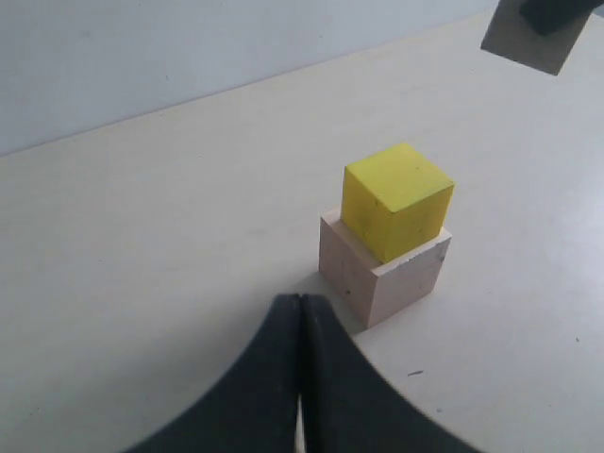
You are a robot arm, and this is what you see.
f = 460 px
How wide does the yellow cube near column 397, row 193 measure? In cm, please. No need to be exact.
I'd say 8 cm.
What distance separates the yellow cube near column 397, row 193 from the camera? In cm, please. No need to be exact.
I'd say 33 cm.
